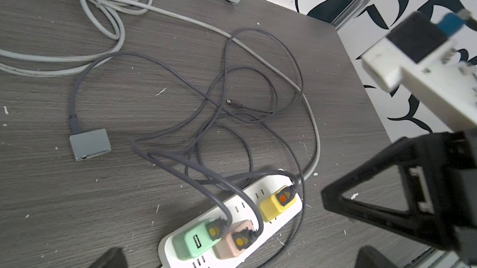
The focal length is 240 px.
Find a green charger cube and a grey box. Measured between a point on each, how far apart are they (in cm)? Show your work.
Green charger cube: at (193, 241), depth: about 25.0 cm
Grey box: at (91, 144), depth: about 29.1 cm
Difference across the image: about 16.1 cm
Depth difference = 29.1 - 25.0 = 4.1 cm
Distance = sqrt(difference across the image^2 + depth difference^2) = sqrt(16.1^2 + 4.1^2) = 16.6 cm
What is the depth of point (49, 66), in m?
0.32
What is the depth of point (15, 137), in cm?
26.7
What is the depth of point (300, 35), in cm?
72.8
